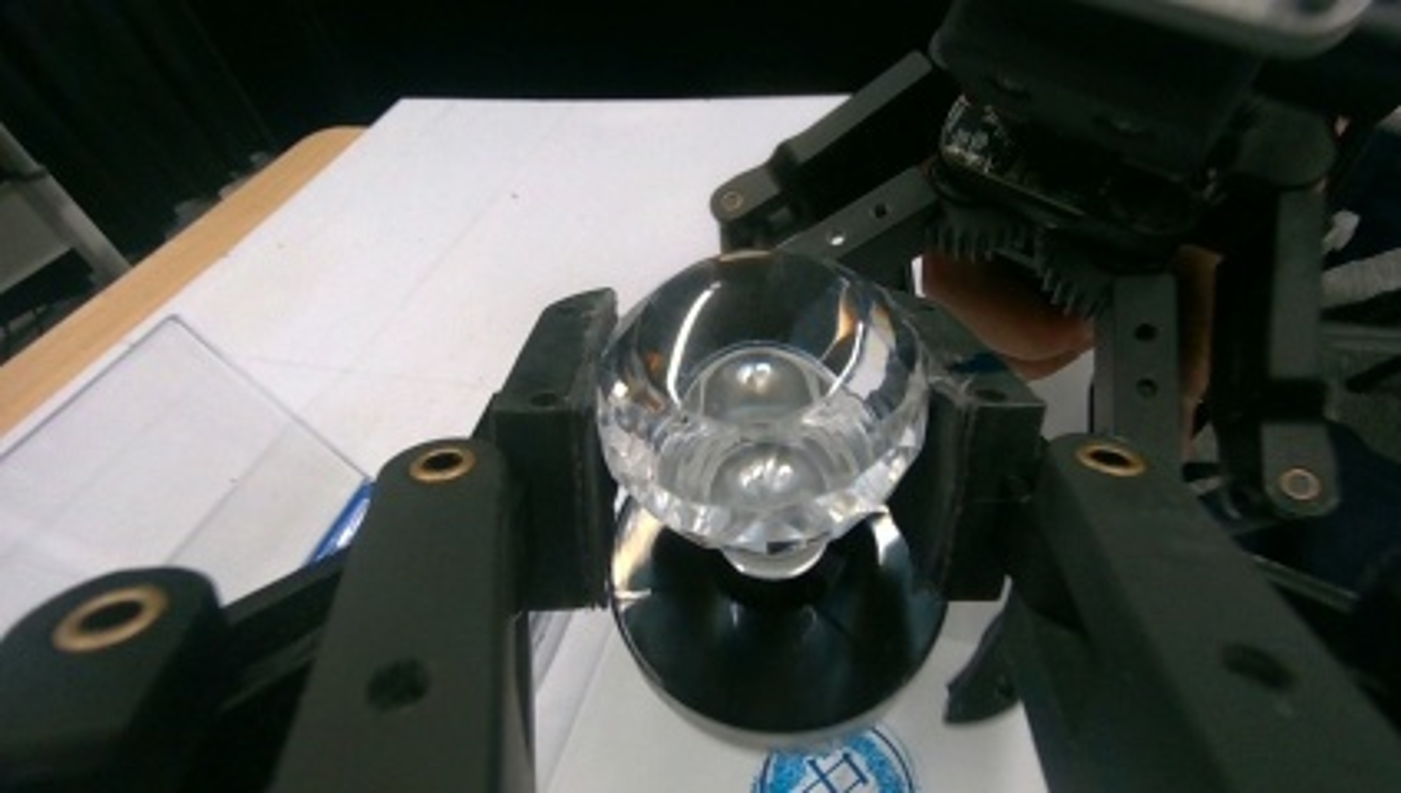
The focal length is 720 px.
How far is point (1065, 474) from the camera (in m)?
0.074
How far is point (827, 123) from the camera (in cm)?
15.9
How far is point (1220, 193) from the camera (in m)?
0.131
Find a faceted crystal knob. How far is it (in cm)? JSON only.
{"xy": [764, 361], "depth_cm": 9.2}
